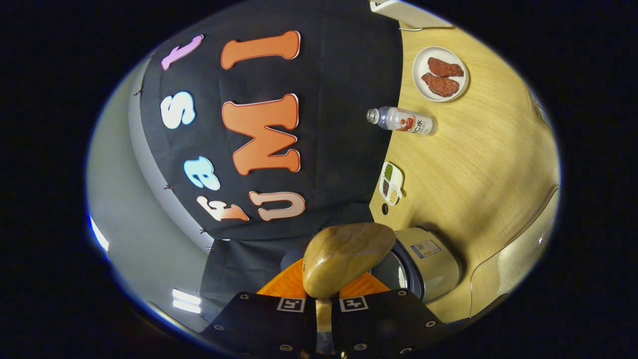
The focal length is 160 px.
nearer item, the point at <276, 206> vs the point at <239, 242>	The point at <276, 206>
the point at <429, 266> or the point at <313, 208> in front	The point at <429, 266>
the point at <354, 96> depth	48.4 cm
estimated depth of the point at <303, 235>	103.5 cm
